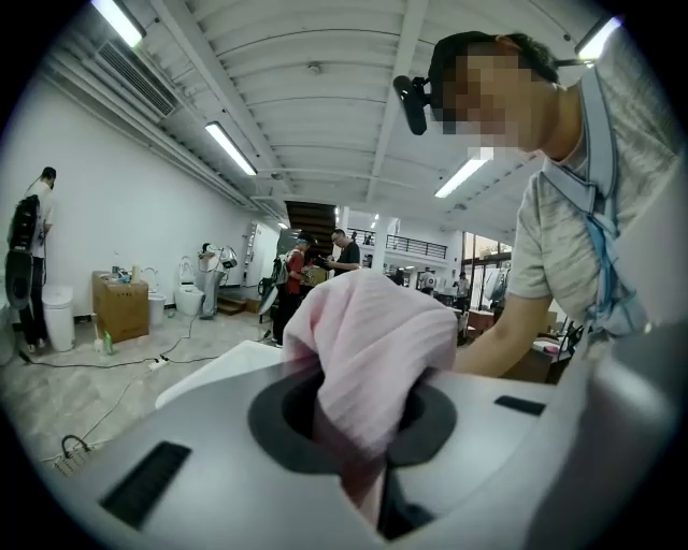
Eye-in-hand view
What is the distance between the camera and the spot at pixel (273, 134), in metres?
1.77 m
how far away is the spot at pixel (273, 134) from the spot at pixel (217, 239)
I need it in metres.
2.76 m
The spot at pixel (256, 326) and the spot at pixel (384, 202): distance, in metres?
3.61 m
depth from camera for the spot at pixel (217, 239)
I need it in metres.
3.24 m
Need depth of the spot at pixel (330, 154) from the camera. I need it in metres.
2.17 m
